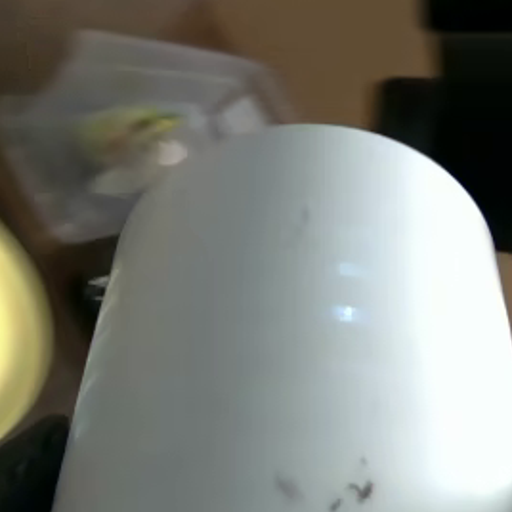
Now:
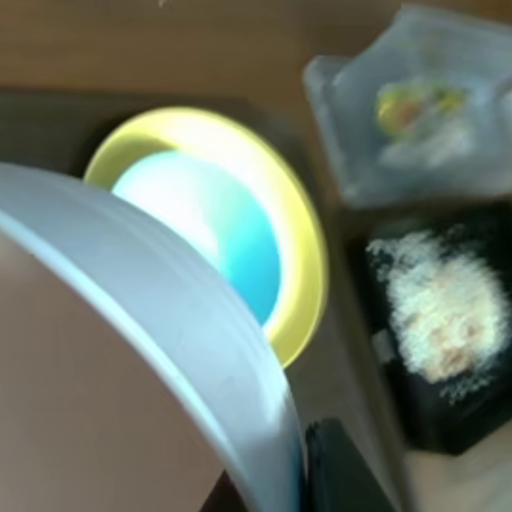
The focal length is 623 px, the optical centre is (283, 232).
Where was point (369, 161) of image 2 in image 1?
[81, 194]
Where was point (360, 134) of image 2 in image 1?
[64, 169]
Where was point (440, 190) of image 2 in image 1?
hidden
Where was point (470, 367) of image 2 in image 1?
hidden
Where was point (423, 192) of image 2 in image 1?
hidden
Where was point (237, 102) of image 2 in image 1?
out of view
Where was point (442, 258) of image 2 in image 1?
hidden
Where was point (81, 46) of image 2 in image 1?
out of view
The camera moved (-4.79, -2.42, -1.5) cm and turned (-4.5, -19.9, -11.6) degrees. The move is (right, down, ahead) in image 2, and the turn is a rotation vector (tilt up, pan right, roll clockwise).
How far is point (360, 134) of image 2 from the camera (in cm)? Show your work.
Match in image 1: (64, 169)
Lens distortion: small
Corrected for the turn = (64, 169) rotated by (4.5, 19.9, 11.6) degrees = (307, 104)
Shift in x = 307 − 360 = -53 px
Pixels from centre = 307 − 283 = 24 px
Depth = (focal length × move right − pixels from centre × move ahead) ÷ shift = (623 × (-4.79) − 24 × (-1.5)) ÷ (-53) = (-2984.17 − (-36)) ÷ (-53) = -2948.17 ÷ (-53) = 55.6 cm
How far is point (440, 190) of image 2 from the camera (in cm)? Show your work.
Match in image 1: hidden, so can't triangulate
Depth ≈ 61.2 cm
